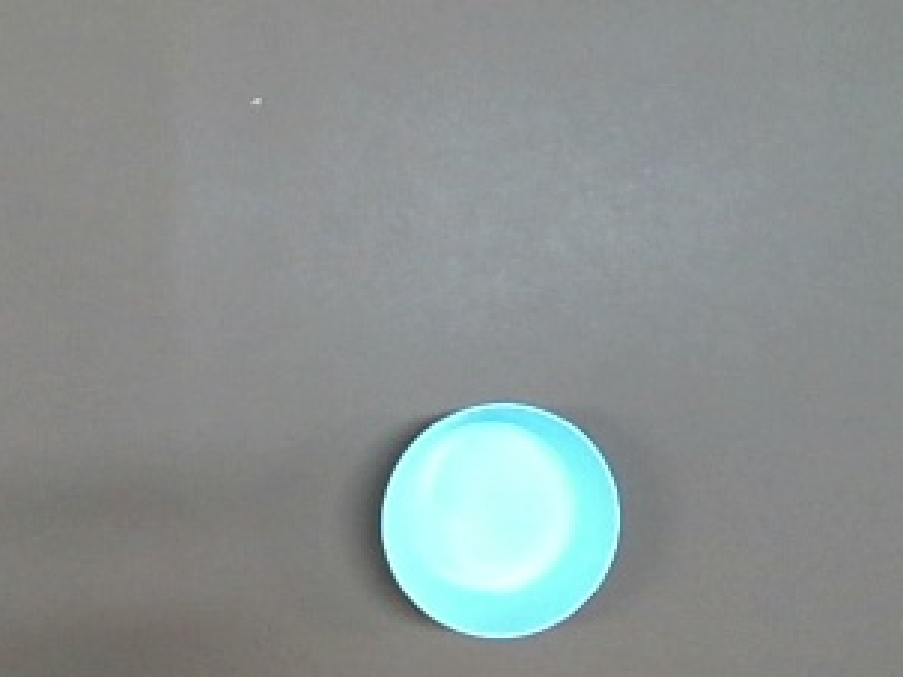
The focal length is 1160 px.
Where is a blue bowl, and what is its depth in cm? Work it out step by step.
Location: (505, 520)
Endpoints: (379, 521), (621, 521)
Size in pixels = 621 − 379 = 242 px
Real size ≈ 12.3 cm
Depth = focal length × real size ÷ size in pixels = 1160 × 12.3 ÷ 242 = 59.0 cm
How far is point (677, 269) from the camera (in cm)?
60.7
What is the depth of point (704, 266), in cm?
60.6
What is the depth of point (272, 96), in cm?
59.7
